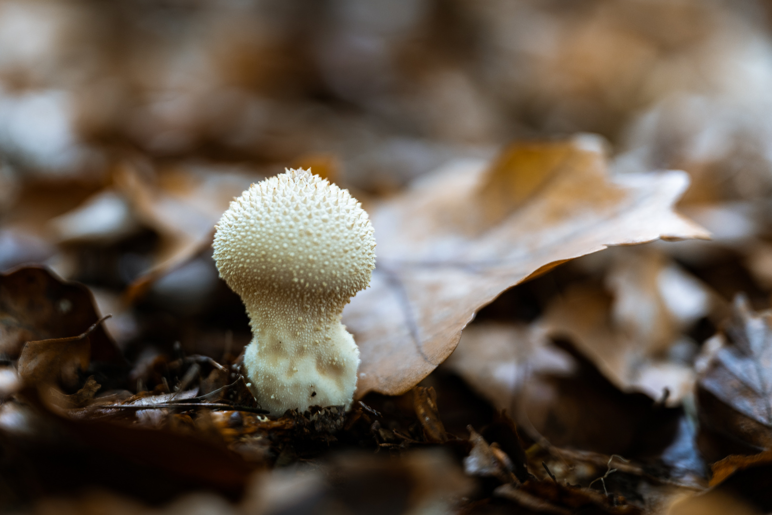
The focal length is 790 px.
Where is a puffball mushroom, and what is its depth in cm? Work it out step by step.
Position in the image: (296, 285)
Opposite edges: (289, 171), (303, 410)
Size in the image = √((303 − 289)² + (410 − 171)²) = 239 px
True size ≈ 4.1 cm
Distance from the camera = focal length × true size / size in the image = 790 × 4.1 / 239 = 13.6 cm
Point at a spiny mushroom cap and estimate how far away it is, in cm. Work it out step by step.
Position in the image: (295, 240)
Opposite edges: (215, 234), (373, 246)
Size in the image = √((373 − 215)² + (246 − 234)²) = 158 px
True size ≈ 2.7 cm
Distance from the camera = focal length × true size / size in the image = 790 × 2.7 / 158 = 13.5 cm
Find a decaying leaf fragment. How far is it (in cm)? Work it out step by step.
Position in the image: (491, 244)
Opposite edges: (346, 324), (682, 173)
Size in the image = √((682 − 346)² + (324 − 173)²) = 368 px
True size ≈ 8.4 cm
Distance from the camera = focal length × true size / size in the image = 790 × 8.4 / 368 = 18.0 cm
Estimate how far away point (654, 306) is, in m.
0.200
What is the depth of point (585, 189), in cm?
18.2
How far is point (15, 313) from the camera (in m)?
0.151
